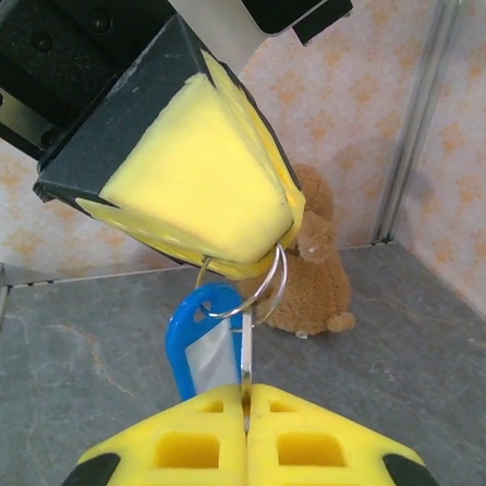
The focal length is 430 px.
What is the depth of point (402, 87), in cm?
74.8
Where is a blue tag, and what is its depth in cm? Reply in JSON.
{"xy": [203, 343], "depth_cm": 10.4}
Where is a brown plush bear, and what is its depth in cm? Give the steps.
Pixel: (314, 305)
Edge pixels: (309, 334), (332, 198)
Span in the image = sqrt((332 - 309)**2 + (334 - 198)**2) = 138 px
True span ~ 19.1 cm
Distance = focal length * true span / span in the image = 430 * 19.1 / 138 = 59.5 cm
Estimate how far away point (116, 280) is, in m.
0.681
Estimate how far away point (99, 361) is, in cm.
54.1
